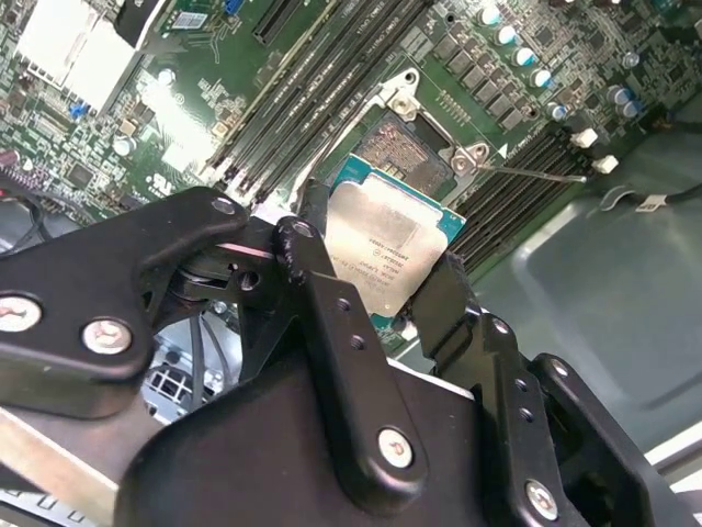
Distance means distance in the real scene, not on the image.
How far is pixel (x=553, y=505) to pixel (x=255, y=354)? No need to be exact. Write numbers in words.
Six centimetres
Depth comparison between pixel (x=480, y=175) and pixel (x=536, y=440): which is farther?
Pixel (x=480, y=175)
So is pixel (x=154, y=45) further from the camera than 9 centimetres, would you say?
Yes
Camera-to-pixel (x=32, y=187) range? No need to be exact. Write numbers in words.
Twenty-five centimetres
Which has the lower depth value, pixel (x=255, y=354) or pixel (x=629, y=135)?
Pixel (x=255, y=354)
